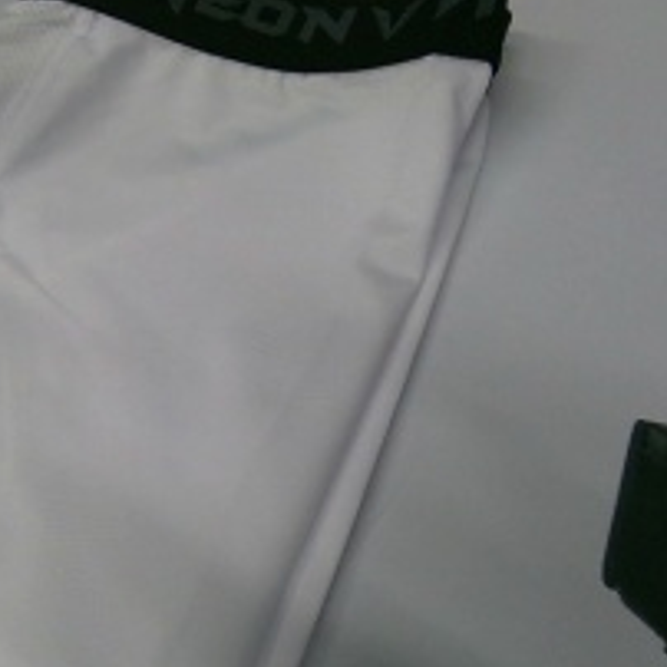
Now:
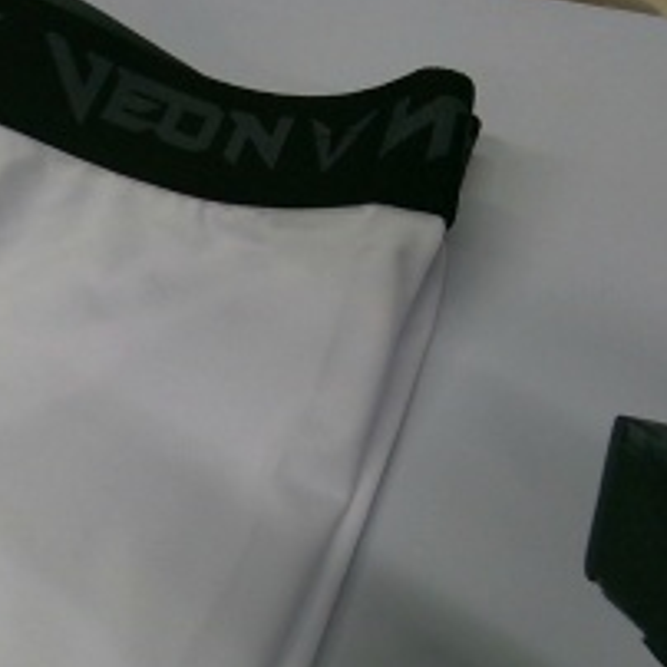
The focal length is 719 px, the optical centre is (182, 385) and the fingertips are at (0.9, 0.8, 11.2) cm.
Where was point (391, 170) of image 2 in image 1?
[445, 28]
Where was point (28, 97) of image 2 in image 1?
out of view
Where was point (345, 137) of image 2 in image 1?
[403, 14]
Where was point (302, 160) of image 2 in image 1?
[367, 35]
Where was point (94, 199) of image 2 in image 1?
[188, 75]
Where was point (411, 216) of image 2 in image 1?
[463, 63]
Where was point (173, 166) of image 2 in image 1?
[256, 47]
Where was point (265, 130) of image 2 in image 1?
[333, 18]
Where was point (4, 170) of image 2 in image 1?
[111, 52]
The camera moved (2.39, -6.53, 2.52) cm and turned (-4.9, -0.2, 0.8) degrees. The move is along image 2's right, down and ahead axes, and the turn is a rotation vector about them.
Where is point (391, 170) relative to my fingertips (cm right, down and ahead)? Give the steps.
In image 1: (445, 28)
Lens distortion: small
Without the rotation = (445, 28) rotated by (4.9, 0.2, -0.8) degrees = (455, -57)
Parallax in y = -57 − 170 = -227 px
Pixels from centre = -57 − 385 = -442 px
Depth = (focal length × move down − pixels from centre × move ahead) ÷ parallax = (719 × (-6.53) − (-442) × 2.52) ÷ (-227) = (-4695.07 − (-1113.84)) ÷ (-227) = -3581.23 ÷ (-227) = 15.8 cm
Right of the camera = (x − centre x) × depth ÷ focal length = (391 − 182) × 15.8 ÷ 719 = 4.6 cm
Down from the camera = (y − centre y) × depth ÷ focal length = (170 − 385) × 15.8 ÷ 719 = -4.7 cm
Offset = (right, down, depth) − fingertips = (4.6, -4.7, 15.8) − (0.9, 0.8, 11.2) = (3.7, -5.5, 4.6) cm
Between the fingers? no
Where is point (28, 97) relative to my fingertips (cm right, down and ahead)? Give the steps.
In image 1: out of view, so can't triangulate
Estimated depth ≈ 18.3 cm
Right of the camera = (x − centre x) × depth ÷ focal length = (28 − 182) × 18.3 ÷ 719 = -3.9 cm
Down from the camera = (y − centre y) × depth ÷ focal length = (97 − 385) × 18.3 ÷ 719 = -7.3 cm
Offset = (right, down, depth) − fingertips = (-3.9, -7.3, 18.3) − (0.9, 0.8, 11.2) = (-4.8, -8.1, 7.1) cm
Between the fingers? no
